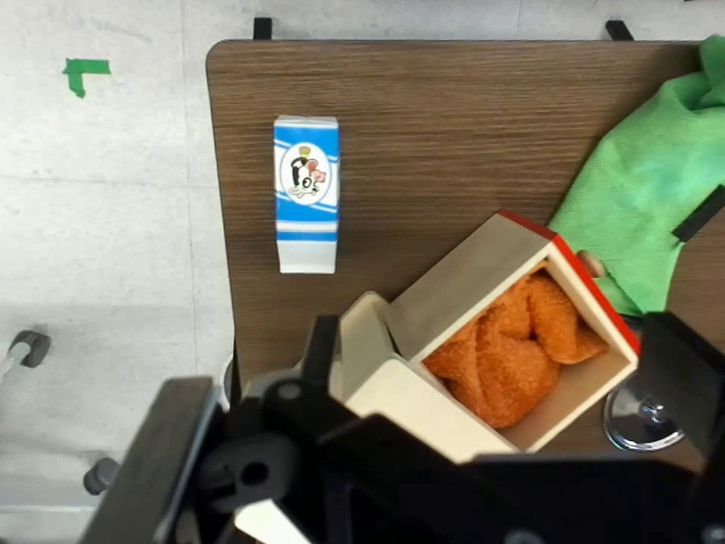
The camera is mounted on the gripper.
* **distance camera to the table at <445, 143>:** 38 centimetres
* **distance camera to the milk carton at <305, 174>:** 34 centimetres
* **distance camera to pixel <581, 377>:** 38 centimetres
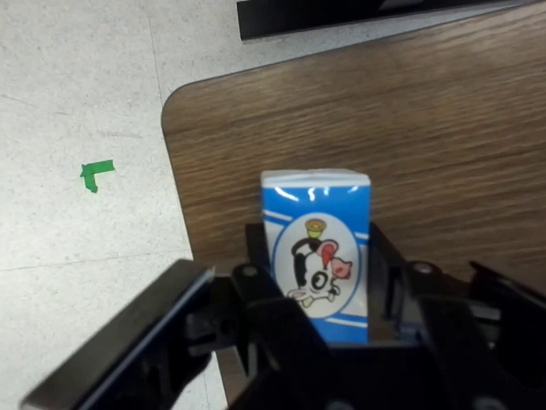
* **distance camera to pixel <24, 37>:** 82 centimetres
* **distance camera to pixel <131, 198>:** 87 centimetres
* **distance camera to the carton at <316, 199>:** 15 centimetres
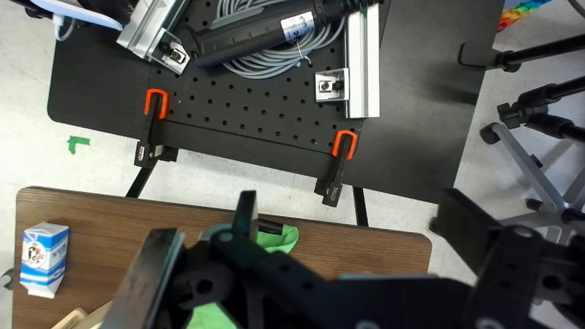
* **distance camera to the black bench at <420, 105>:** 48 centimetres
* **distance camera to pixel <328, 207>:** 121 centimetres
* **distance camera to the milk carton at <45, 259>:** 46 centimetres
